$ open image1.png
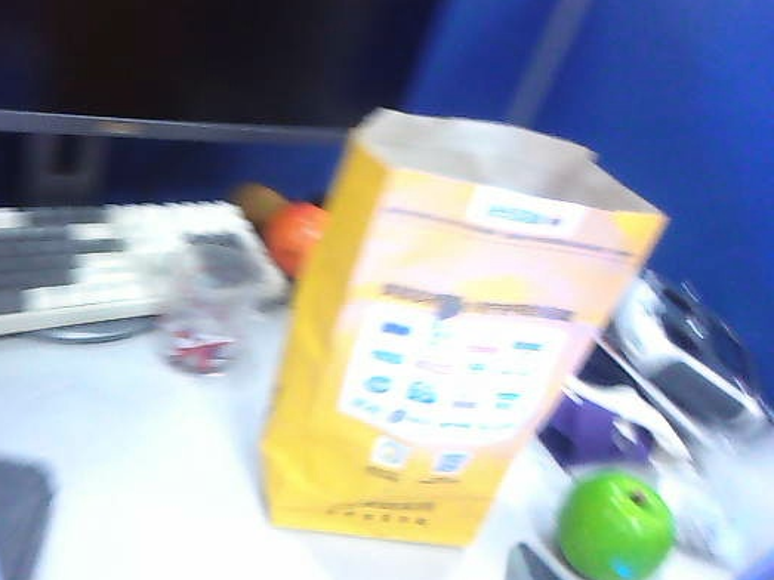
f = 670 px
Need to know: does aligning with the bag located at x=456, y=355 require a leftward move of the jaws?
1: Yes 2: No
2
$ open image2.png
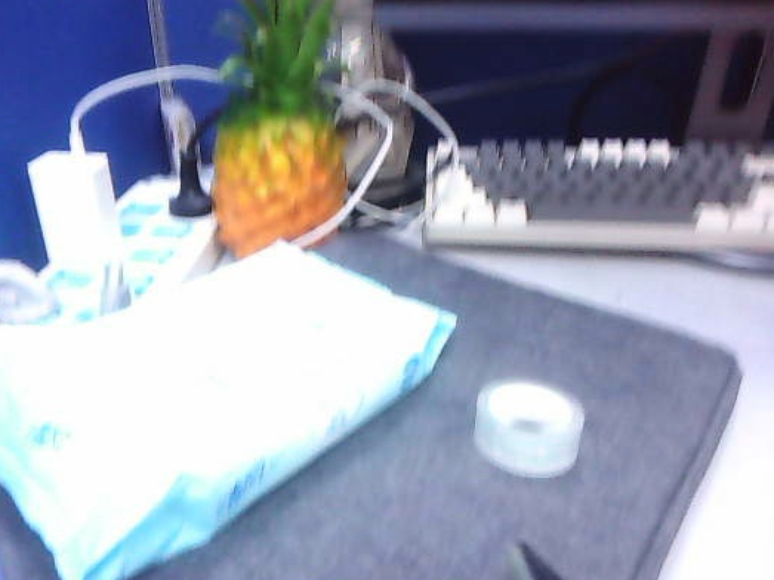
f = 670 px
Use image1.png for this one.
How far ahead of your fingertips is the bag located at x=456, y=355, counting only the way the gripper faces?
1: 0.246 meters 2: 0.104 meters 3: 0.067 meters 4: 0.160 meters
1
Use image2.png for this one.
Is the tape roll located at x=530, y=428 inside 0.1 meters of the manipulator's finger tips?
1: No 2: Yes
1
